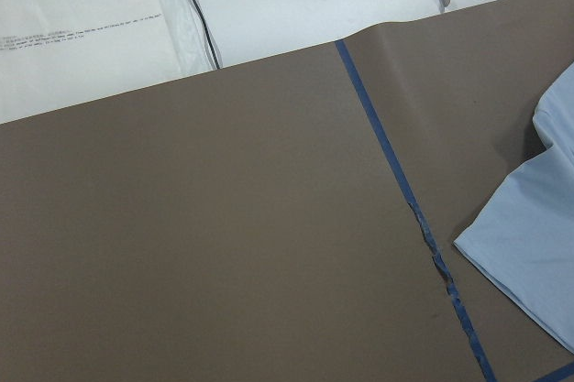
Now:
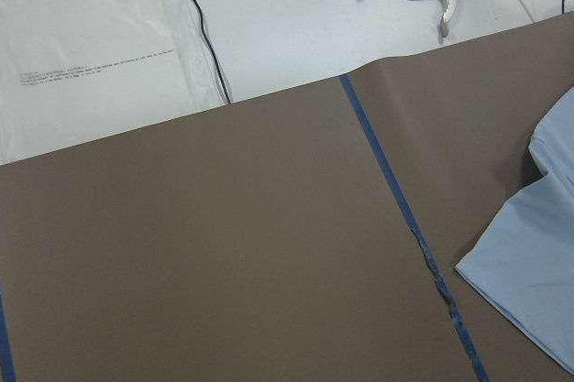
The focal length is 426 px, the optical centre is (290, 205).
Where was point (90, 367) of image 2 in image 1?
[69, 343]
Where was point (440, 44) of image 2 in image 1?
[441, 12]
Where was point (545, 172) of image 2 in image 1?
[548, 145]
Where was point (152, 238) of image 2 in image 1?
[136, 209]
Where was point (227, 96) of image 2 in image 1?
[217, 64]
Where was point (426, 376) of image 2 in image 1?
[422, 354]
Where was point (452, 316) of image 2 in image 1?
[449, 292]
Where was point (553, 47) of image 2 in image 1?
[559, 15]
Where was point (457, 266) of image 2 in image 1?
[455, 241]
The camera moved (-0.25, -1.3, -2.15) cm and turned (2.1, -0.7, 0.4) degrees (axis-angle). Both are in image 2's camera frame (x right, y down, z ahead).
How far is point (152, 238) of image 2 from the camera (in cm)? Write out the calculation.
Same point in image 1: (136, 209)
Lens distortion: small
Without the rotation = (136, 209) rotated by (-2.1, 0.7, -0.4) degrees = (142, 226)
Disparity in y = 226 - 238 = -12 px
Pixels from centre = 226 - 205 = 21 px
Depth = (focal length * move down - pixels from centre * move ahead) / disparity = (426 * (-1.3) - 21 * (-2.15)) / (-12) = (-553.8 - (-45.15)) / (-12) = -508.65 / (-12) = 42.4 cm
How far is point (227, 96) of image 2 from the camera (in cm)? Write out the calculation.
Same point in image 1: (217, 64)
Lens distortion: small
Without the rotation = (217, 64) rotated by (-2.1, 0.7, -0.4) degrees = (222, 82)
Disparity in y = 82 - 96 = -14 px
Pixels from centre = 82 - 205 = -123 px
Depth = (focal length * move down - pixels from centre * move ahead) / disparity = (426 * (-1.3) - (-123) * (-2.15)) / (-14) = (-553.8 - 264.45) / (-14) = -818.25 / (-14) = 58.4 cm
